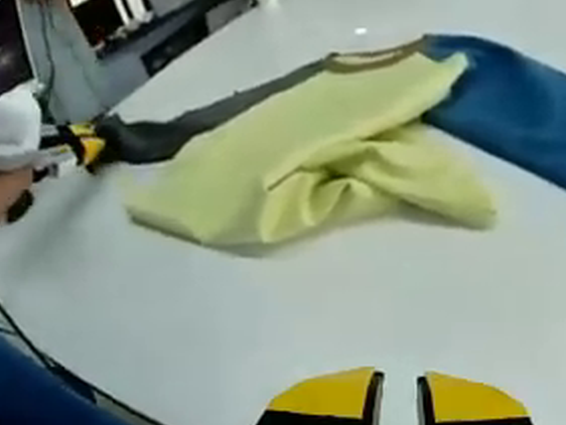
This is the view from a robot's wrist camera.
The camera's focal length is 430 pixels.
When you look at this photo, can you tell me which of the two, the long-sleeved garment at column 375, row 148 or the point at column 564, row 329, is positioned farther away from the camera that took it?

The long-sleeved garment at column 375, row 148.

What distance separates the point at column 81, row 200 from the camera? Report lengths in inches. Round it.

20in.

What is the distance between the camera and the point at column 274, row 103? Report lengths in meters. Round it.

0.48m.

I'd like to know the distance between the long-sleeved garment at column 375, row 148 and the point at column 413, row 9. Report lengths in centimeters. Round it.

48cm.

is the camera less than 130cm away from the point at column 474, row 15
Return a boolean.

True

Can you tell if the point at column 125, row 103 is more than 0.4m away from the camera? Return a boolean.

True

